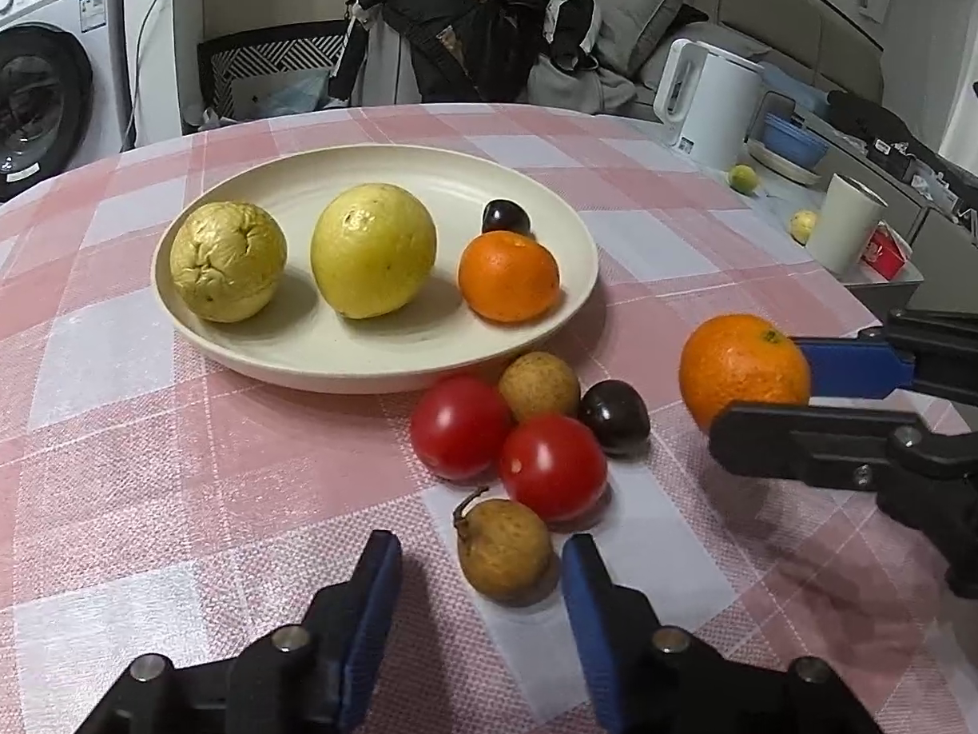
[request] Would a hand coming straight in from the right edge of the frame pass the wrinkly yellow fruit at (228, 261)'s horizontal position before reaching the small brown fruit at (502, 550)'s?
[reply] no
[request] If this image loads line by line from the top down, which of the small brown fruit at (502, 550) or the wrinkly yellow fruit at (228, 261) appears on screen first?
[reply] the wrinkly yellow fruit
[request] If the wrinkly yellow fruit at (228, 261) were moved to the other side of the small brown fruit at (502, 550), which way would it travel in the picture, right or left?
[reply] right
